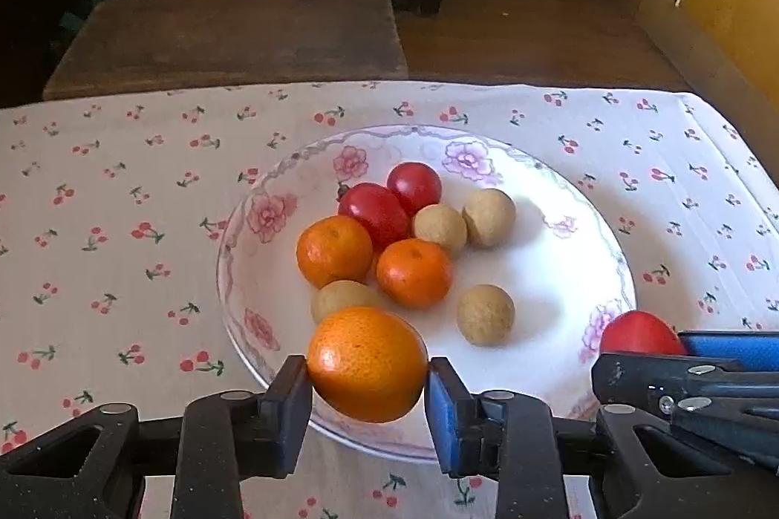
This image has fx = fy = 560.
The round tan-brown fruit near (484, 309) less wide than 1.2 centimetres? Return a boolean.
False

Could you tell me the width of the red tomato near (414, 185)? [centimetres]
~2.3 centimetres

Which one is less deep in the scene, the floral plate near (562, 265) or the tangerine near (368, 358)?
The tangerine

